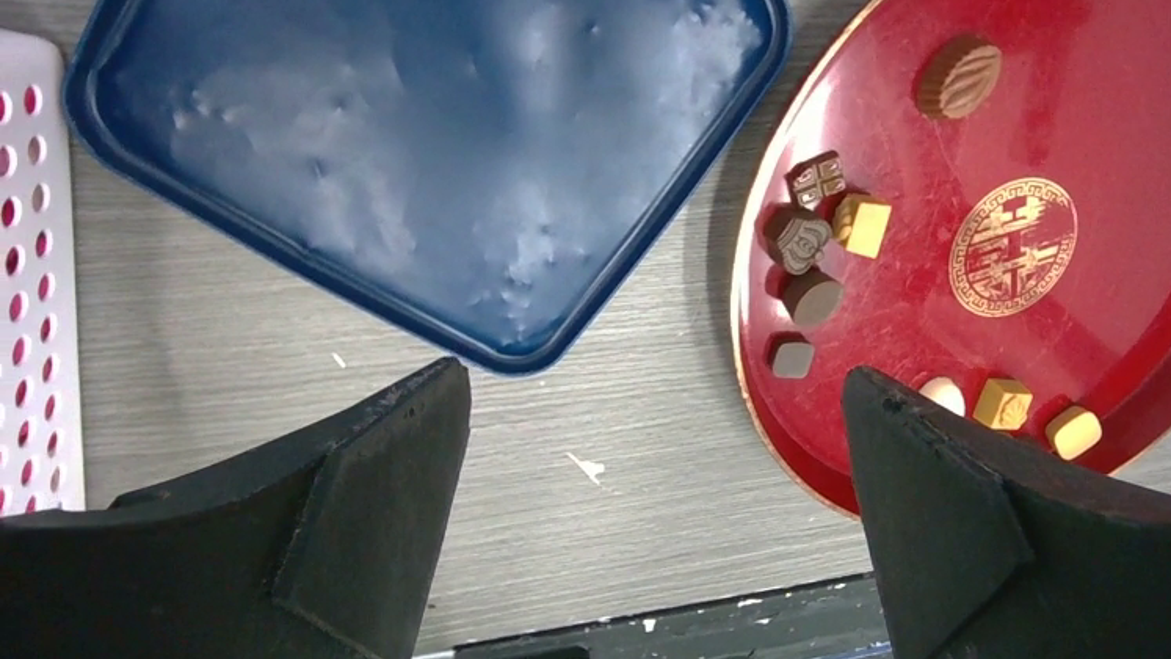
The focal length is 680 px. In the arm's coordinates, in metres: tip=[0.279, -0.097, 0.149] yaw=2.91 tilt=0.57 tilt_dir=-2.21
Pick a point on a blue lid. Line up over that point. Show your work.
Blue lid: at (436, 96)
Where the gripper would land: (575, 223)
Error right in the image ≈ -0.048 m
Error up in the image ≈ 0.050 m
Image right, in the arm's axes = (cos(yaw), sin(yaw)) = (cos(2.91), sin(2.91)) = (-0.973, 0.230)
Image up, in the arm's axes = (-sin(yaw), cos(yaw)) = (-0.230, -0.973)
Move = error right × image right + error up × image up = -0.048 × (-0.973, 0.230) + 0.050 × (-0.230, -0.973) = (0.035, -0.060) m
New position = tip + move = (0.279, -0.097) + (0.035, -0.060) = (0.314, -0.157) m
Distance to move = √(0.035² + (-0.060)²) = 0.069 m
Lined up before the move (within 0.02 m)? 0.069 ≥ 0.02, so no
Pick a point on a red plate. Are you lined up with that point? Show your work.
Red plate: at (1141, 10)
Where the gripper would land: (575, 223)
Error right in the image ≈ 0.251 m
Error up in the image ≈ 0.083 m
Image right, in the arm's axes = (cos(yaw), sin(yaw)) = (cos(2.91), sin(2.91)) = (-0.973, 0.230)
Image up, in the arm's axes = (-sin(yaw), cos(yaw)) = (-0.230, -0.973)
Move = error right × image right + error up × image up = 0.251 × (-0.973, 0.230) + 0.083 × (-0.230, -0.973) = (-0.263, -0.023) m
New position = tip + move = (0.279, -0.097) + (-0.263, -0.023) = (0.016, -0.120) m
Distance to move = √((-0.263)² + (-0.023)²) = 0.264 m
Lined up (within 0.02 m)? 0.264 ≥ 0.02, so no
